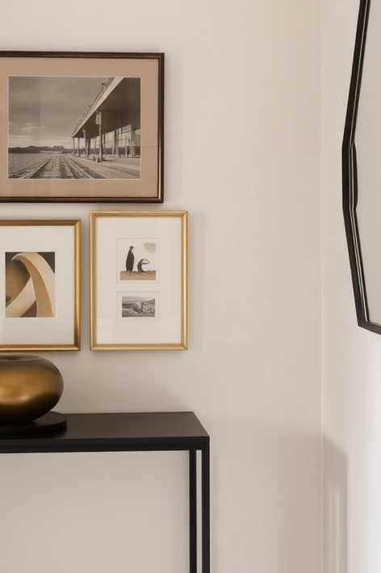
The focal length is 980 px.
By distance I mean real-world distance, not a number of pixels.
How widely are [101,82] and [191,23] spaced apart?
328 millimetres

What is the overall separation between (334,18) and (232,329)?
957 millimetres

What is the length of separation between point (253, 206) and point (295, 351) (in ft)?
1.51

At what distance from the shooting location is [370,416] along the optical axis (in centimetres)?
252

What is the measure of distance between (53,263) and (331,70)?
99cm

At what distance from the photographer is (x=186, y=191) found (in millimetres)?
2944

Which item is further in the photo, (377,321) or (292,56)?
(292,56)

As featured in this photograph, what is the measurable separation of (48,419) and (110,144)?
82cm

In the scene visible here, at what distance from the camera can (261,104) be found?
9.67ft

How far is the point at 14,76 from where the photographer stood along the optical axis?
286 cm

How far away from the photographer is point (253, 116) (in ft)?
9.67

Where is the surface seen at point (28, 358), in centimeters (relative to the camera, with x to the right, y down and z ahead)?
(-44, 19, 264)

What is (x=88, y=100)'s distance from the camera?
2880mm

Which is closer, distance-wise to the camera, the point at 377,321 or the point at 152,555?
the point at 377,321

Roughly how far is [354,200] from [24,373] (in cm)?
97

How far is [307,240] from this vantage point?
2.99 meters

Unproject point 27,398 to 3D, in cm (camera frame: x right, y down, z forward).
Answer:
(-43, 29, 257)

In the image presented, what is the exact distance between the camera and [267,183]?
296 centimetres

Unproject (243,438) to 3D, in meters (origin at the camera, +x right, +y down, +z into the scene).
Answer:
(0.16, 0.46, 3.01)

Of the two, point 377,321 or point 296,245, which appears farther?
point 296,245

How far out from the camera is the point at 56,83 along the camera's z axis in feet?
9.42
